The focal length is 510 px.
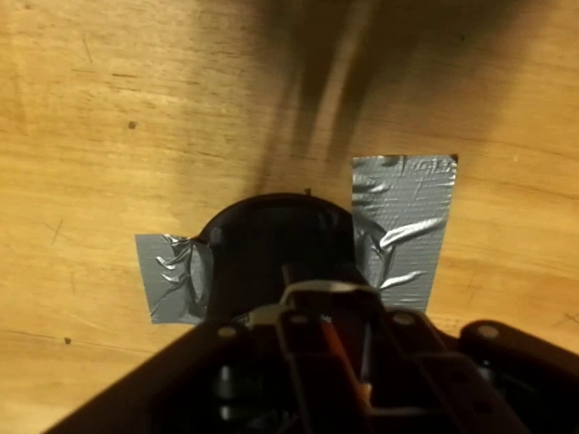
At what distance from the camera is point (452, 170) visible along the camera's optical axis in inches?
9.86

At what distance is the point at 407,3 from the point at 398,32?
1.1 centimetres

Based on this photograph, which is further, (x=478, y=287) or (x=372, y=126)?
(x=478, y=287)

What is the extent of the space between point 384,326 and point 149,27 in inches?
6.19

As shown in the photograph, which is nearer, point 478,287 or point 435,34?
point 435,34

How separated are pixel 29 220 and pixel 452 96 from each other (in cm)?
22.2

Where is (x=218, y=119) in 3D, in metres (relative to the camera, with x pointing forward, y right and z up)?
(0.233, -0.033, 0.045)

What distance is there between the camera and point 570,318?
30.7 cm

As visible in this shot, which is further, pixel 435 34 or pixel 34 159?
pixel 34 159

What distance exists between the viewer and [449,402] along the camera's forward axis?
9.3 cm

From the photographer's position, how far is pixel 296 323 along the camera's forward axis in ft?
0.412

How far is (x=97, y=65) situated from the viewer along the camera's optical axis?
0.218 m

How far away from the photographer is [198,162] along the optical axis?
24.7cm

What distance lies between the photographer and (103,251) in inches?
10.92

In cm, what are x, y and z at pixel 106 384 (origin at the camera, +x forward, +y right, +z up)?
(34.3, -12.9, -11.8)

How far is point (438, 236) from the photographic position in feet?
0.894
